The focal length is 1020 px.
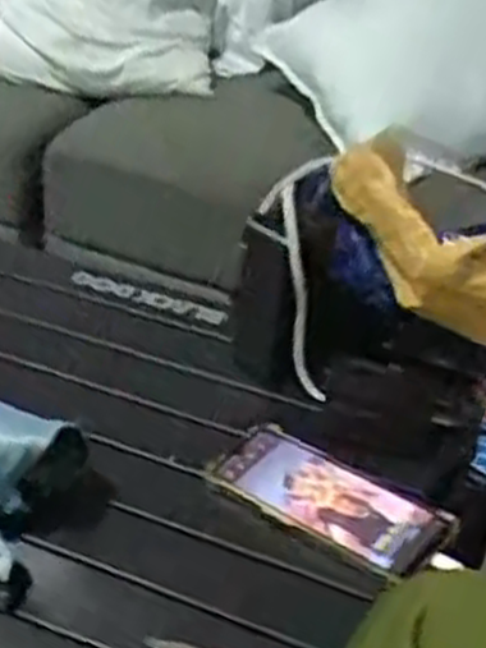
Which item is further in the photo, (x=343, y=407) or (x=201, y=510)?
(x=343, y=407)

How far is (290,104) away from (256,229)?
585 mm

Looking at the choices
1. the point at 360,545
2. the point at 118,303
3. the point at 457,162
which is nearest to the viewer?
the point at 360,545

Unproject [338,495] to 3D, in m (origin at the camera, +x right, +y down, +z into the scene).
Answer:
(0.067, 0.121, 0.717)

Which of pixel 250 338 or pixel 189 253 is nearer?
pixel 250 338

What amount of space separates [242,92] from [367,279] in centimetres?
60.6

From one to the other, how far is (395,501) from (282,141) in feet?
2.463

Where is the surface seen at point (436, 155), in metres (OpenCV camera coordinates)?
(0.237, -0.205, 1.328)

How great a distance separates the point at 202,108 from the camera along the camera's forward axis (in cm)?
137.2

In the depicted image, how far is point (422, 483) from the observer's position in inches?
33.70

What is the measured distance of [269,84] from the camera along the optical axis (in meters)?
1.387

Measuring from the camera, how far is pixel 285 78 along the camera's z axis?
1.376 meters

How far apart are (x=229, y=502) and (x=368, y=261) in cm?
24.5

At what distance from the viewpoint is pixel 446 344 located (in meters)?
0.844

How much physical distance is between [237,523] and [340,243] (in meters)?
0.255

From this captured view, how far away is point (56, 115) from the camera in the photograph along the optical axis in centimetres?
146.3

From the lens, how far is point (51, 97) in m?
1.447

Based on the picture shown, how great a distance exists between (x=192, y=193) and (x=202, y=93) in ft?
0.745

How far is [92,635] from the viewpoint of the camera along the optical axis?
1.989 feet

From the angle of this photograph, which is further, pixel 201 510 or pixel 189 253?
pixel 189 253

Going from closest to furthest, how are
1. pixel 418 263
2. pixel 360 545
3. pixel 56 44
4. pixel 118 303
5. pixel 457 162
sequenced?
1. pixel 360 545
2. pixel 418 263
3. pixel 118 303
4. pixel 457 162
5. pixel 56 44

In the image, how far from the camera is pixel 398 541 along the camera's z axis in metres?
0.684

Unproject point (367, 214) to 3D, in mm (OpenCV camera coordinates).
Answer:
(95, -83, 816)
